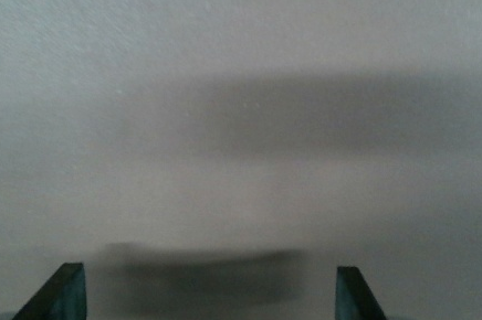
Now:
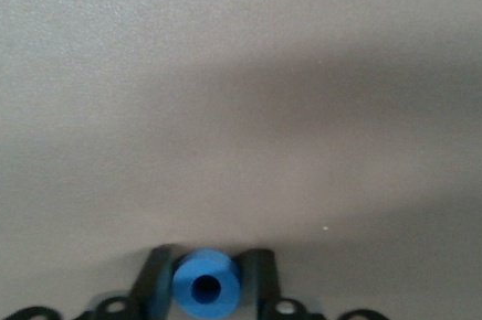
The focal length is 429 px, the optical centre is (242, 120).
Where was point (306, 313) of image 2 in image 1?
on the gripper
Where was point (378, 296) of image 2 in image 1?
out of view
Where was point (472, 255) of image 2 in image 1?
out of view
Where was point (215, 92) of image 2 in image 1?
out of view
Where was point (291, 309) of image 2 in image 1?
on the gripper
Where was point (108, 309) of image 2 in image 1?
on the gripper
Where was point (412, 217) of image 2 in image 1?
out of view
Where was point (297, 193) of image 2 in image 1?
out of view
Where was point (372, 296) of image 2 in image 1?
out of view
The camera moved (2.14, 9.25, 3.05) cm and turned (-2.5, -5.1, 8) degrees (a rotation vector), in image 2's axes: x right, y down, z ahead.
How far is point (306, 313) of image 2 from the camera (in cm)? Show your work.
Same point in image 1: it moves with the camera, so can't triangulate
Depth by eye ≈ 11.4 cm
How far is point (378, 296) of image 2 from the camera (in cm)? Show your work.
Same point in image 1: out of view, so can't triangulate
Depth by eye ≈ 15.7 cm
